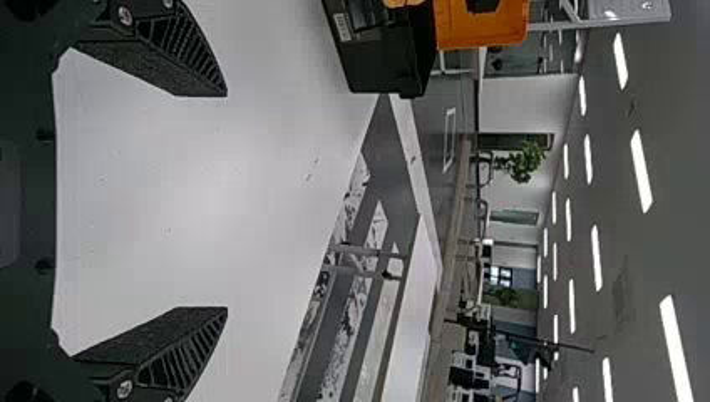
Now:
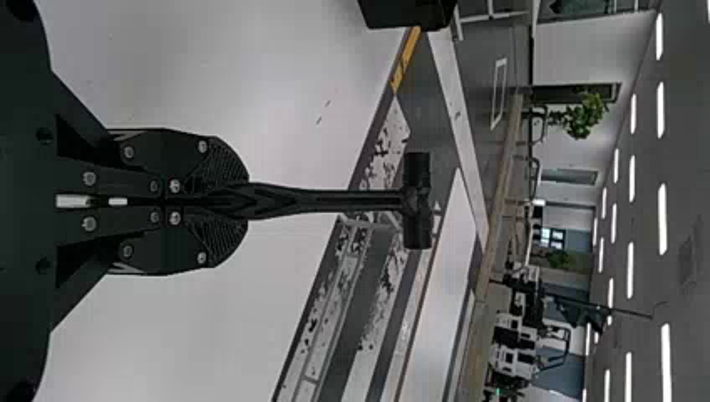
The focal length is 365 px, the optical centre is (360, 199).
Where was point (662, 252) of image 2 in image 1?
[598, 288]
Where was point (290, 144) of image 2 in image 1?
[284, 201]
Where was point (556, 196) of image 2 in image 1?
[503, 236]
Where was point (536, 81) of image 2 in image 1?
[482, 128]
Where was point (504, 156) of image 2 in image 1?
[456, 198]
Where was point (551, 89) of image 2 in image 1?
[495, 137]
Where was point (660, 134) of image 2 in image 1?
[589, 180]
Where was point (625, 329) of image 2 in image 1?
[570, 364]
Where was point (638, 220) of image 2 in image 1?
[576, 259]
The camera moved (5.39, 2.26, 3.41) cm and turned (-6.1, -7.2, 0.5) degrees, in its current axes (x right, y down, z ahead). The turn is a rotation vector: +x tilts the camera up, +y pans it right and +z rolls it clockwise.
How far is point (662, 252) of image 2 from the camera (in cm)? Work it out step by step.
In image 1: (598, 288)
Lens distortion: small
Corrected for the turn = (598, 288) rotated by (6.1, 7.2, -0.5) degrees = (664, 252)
Shift in x = 664 - 662 = 2 px, too small to triangulate
Depth ≈ 572.0 cm
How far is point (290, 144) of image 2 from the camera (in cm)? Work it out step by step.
In image 1: (284, 201)
Lens distortion: small
Corrected for the turn = (284, 201) rotated by (6.1, 7.2, -0.5) degrees = (331, 163)
Shift in x = 331 - 290 = 41 px
Pixels from centre = 331 - 360 = -29 px
Depth = (focal length · move right - pixels from centre · move ahead) / shift = (365 · 5.39 - (-29) · 3.41) / 41 = (1967.35 - (-98.89)) / 41 = 2066.24 / 41 = 50.4 cm
